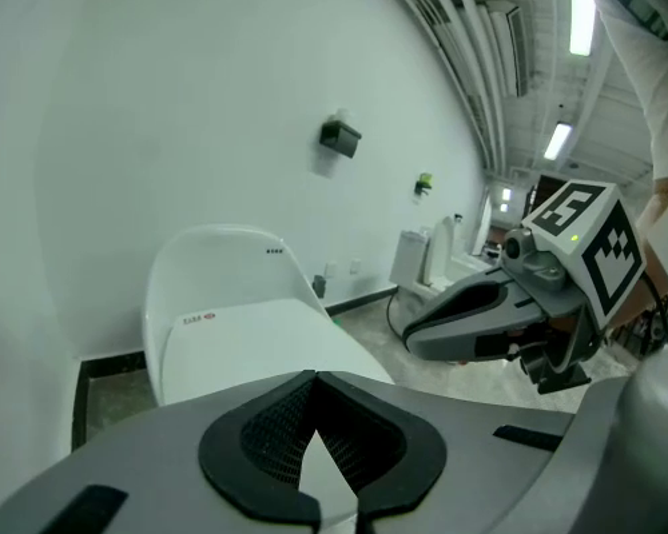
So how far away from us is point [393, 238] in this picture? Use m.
1.681 m
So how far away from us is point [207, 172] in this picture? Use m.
0.586 m
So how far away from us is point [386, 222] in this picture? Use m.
1.521 m
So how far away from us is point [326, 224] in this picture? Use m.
1.080 m
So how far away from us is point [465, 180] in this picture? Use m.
2.974 m
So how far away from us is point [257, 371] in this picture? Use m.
0.274 m
